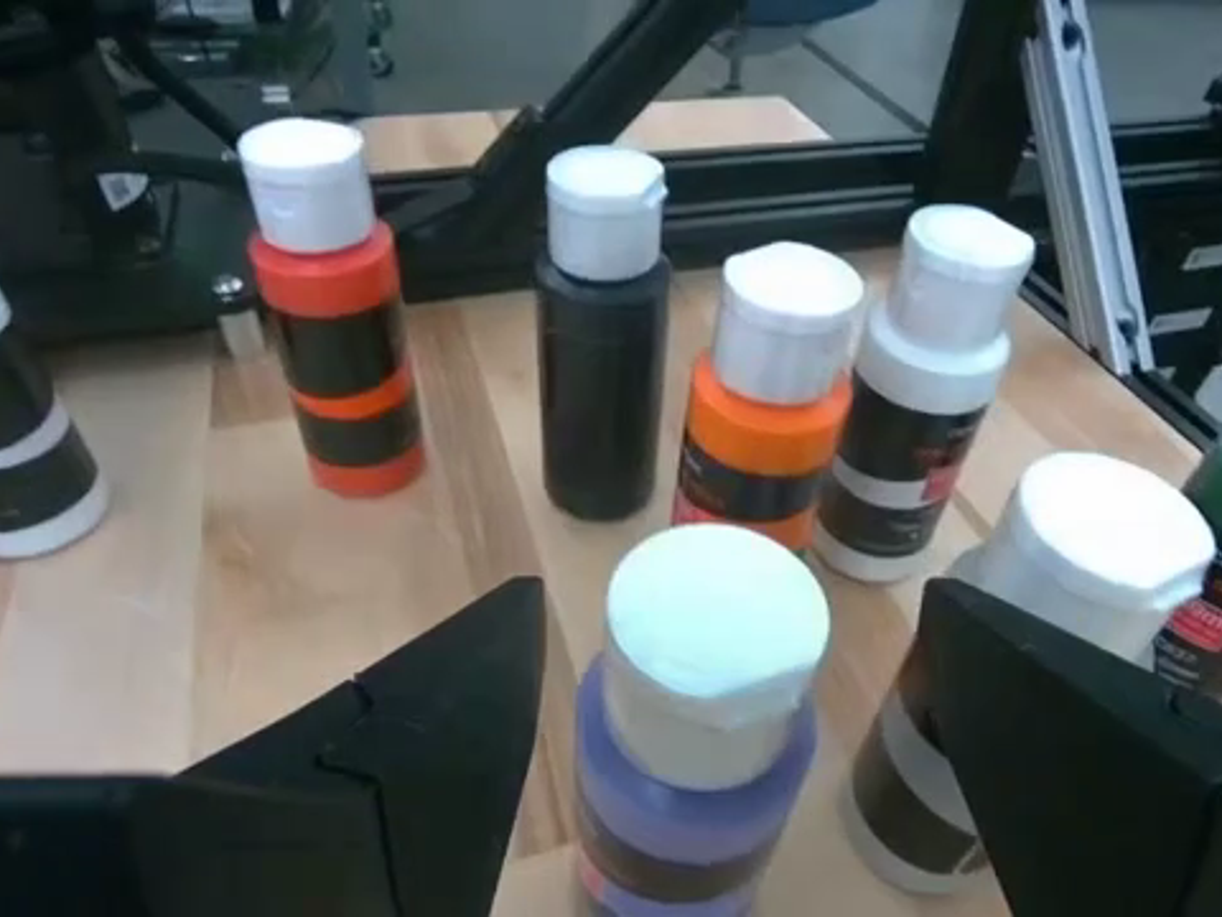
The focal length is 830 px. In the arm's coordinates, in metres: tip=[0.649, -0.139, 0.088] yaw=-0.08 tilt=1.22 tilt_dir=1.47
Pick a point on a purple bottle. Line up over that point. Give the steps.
Purple bottle: pixel (701, 668)
Spot straight below the gripper: (750, 610)
Gap right in the picture: about -0.007 m
Gap up in the picture: about -0.015 m
Picture right, in the arm's axes = (cos(yaw), sin(yaw)) = (cos(-0.08), sin(-0.08)) = (0.997, -0.080)
Picture up, in the arm's axes = (-sin(yaw), cos(yaw)) = (0.080, 0.997)
Move = gap right * picture right + gap up * picture up = -0.007 * (0.997, -0.080) + (-0.015) * (0.080, 0.997) = (-0.008, -0.014) m
Target = tip + move = (0.649, -0.139) + (-0.008, -0.014) = (0.641, -0.153) m
Distance to move = sqrt((-0.008)^2 + (-0.014)^2) = 0.016 m
Already lined up (within 0.02 m)? 0.016 < 0.02, so yes
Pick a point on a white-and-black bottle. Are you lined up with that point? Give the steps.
White-and-black bottle: pixel (920, 396)
Spot straight below the gripper: (750, 610)
Gap right in the picture: about 0.047 m
Gap up in the picture: about 0.083 m
Picture right, in the arm's axes = (cos(yaw), sin(yaw)) = (cos(-0.08), sin(-0.08)) = (0.997, -0.080)
Picture up, in the arm's axes = (-sin(yaw), cos(yaw)) = (0.080, 0.997)
Move = gap right * picture right + gap up * picture up = 0.047 * (0.997, -0.080) + 0.083 * (0.080, 0.997) = (0.053, 0.079) m
Target = tip + move = (0.649, -0.139) + (0.053, 0.079) = (0.702, -0.060) m
Distance to move = sqrt(0.053^2 + 0.079^2) = 0.095 m
Lined up (within 0.02 m)? 0.095 >= 0.02, so no
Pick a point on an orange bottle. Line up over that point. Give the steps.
Orange bottle: pixel (775, 385)
Spot straight below the gripper: (750, 610)
Gap right in the picture: about 0.009 m
Gap up in the picture: about 0.061 m
Picture right, in the arm's axes = (cos(yaw), sin(yaw)) = (cos(-0.08), sin(-0.08)) = (0.997, -0.080)
Picture up, in the arm's axes = (-sin(yaw), cos(yaw)) = (0.080, 0.997)
Move = gap right * picture right + gap up * picture up = 0.009 * (0.997, -0.080) + 0.061 * (0.080, 0.997) = (0.014, 0.060) m
Target = tip + move = (0.649, -0.139) + (0.014, 0.060) = (0.663, -0.079) m
Distance to move = sqrt(0.014^2 + 0.060^2) = 0.062 m
Already lined up (within 0.02 m)? 0.062 >= 0.02, so no
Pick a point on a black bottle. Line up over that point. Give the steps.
Black bottle: pixel (607, 332)
Spot straight below the gripper: (750, 610)
Gap right in the picture: about -0.025 m
Gap up in the picture: about 0.100 m
Picture right, in the arm's axes = (cos(yaw), sin(yaw)) = (cos(-0.08), sin(-0.08)) = (0.997, -0.080)
Picture up, in the arm's axes = (-sin(yaw), cos(yaw)) = (0.080, 0.997)
Move = gap right * picture right + gap up * picture up = -0.025 * (0.997, -0.080) + 0.100 * (0.080, 0.997) = (-0.017, 0.102) m
Target = tip + move = (0.649, -0.139) + (-0.017, 0.102) = (0.632, -0.037) m
Distance to move = sqrt((-0.017)^2 + 0.102^2) = 0.103 m
Already lined up (within 0.02 m)? 0.103 >= 0.02, so no
